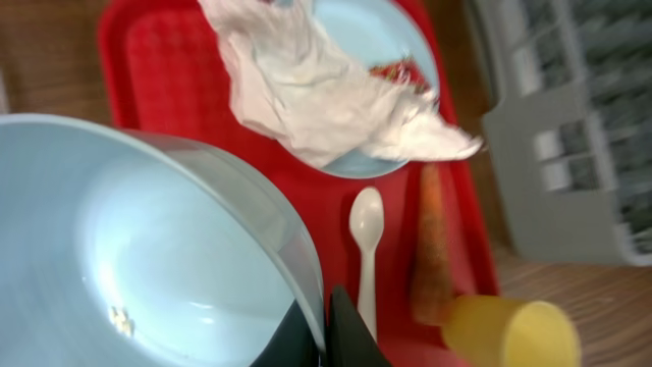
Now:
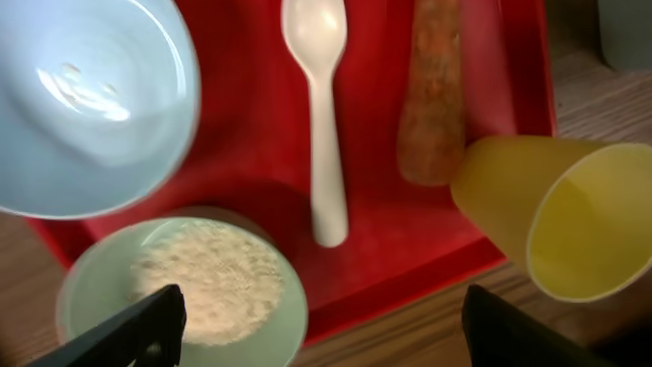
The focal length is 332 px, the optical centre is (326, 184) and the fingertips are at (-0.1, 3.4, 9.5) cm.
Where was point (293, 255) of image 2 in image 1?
out of view
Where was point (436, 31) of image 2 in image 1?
[433, 231]
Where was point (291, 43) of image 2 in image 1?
[355, 231]
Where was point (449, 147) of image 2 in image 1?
[445, 301]
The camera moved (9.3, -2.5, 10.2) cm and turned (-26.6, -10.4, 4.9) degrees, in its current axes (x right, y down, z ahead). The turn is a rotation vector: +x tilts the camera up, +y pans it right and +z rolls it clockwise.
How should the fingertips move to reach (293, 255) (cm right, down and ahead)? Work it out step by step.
Same point in image 1: out of view, so can't triangulate
Depth ≈ 21.7 cm
Right of the camera = (x − centre x) × depth ÷ focal length = (293 − 326) × 21.7 ÷ 332 = -2.2 cm
Down from the camera = (y − centre y) × depth ÷ focal length = (255 − 184) × 21.7 ÷ 332 = 4.6 cm
From the fingertips = (right, down, depth) − fingertips = (-2.2, 4.6, 21.7) − (-0.1, 3.4, 9.5) = (-2.1, 1.2, 12.2) cm
Between the fingers? no
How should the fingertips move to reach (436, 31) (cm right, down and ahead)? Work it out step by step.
Same point in image 1: (433, 231)
Lens distortion: small
Without the rotation = (433, 231) rotated by (26.6, 10.4, -4.9) degrees = (510, 56)
Disparity in x = 510 − 436 = 74 px
Pixels from centre = 510 − 326 = 184 px
Depth = (focal length × move right − pixels from centre × move ahead) ÷ disparity = (332 × 9.3 − 184 × 10.2) ÷ 74 = (3087.6 − 1876.8) ÷ 74 = 1210.8 ÷ 74 = 16.4 cm
Right of the camera ≈ 5.5 cm
Down from the camera ≈ -7.7 cm
From the fingertips = (right, down, depth) − fingertips = (5.5, -7.7, 16.4) − (-0.1, 3.4, 9.5) = (5.6, -11.1, 6.9) cm
Between the fingers? no
